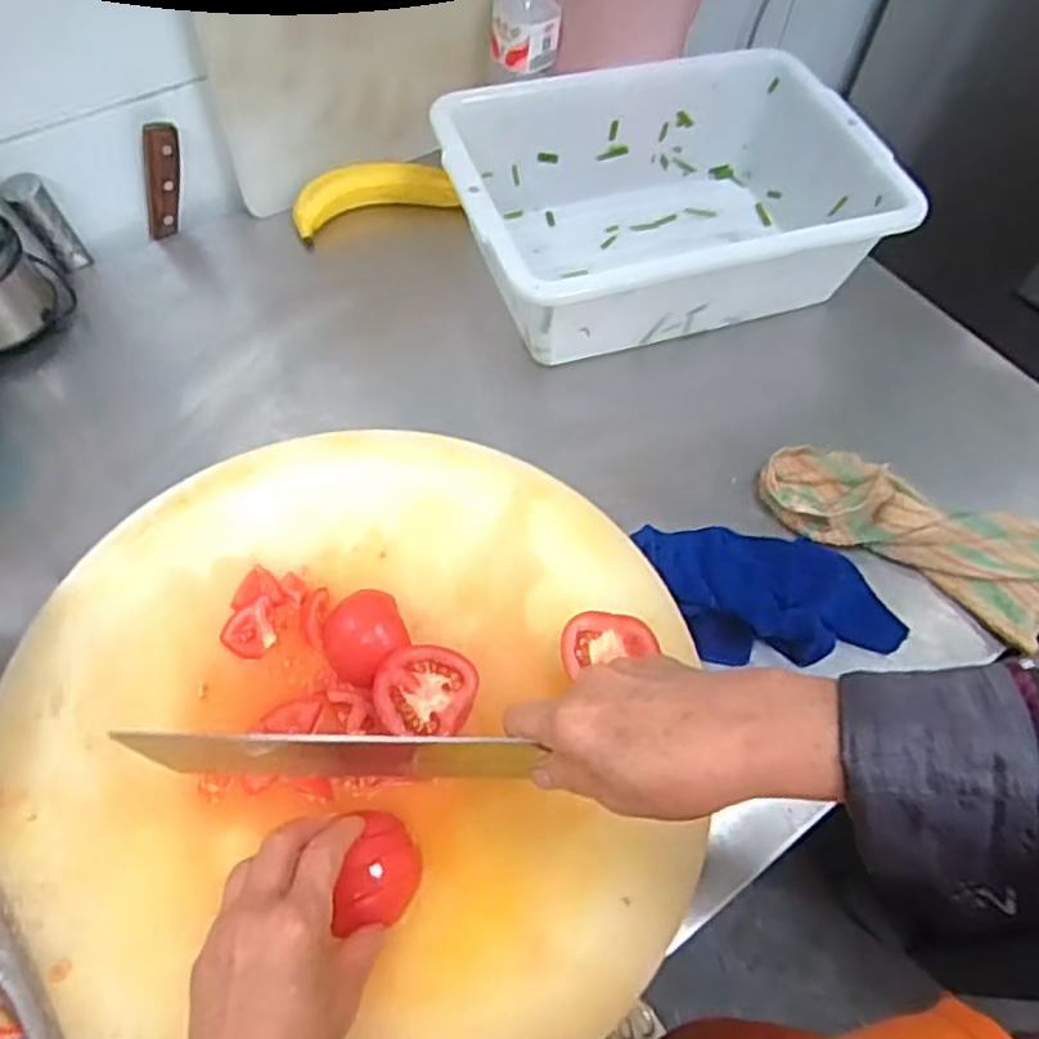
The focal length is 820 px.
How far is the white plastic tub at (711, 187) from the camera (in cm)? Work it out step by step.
Edges: (474, 239), (886, 144)
True span ≈ 41.2 cm
Apparent span = √((886 - 474)² + (239 - 144)²) = 423 px
Distance = focal length · true span / apparent span = 820 · 41.2 / 423 = 79.9 cm
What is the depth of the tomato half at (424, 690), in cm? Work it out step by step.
Edges: (371, 690), (477, 690)
True span ≈ 6.7 cm
Apparent span = 477 - 371 = 106 px
Distance = focal length · true span / apparent span = 820 · 6.7 / 106 = 51.8 cm
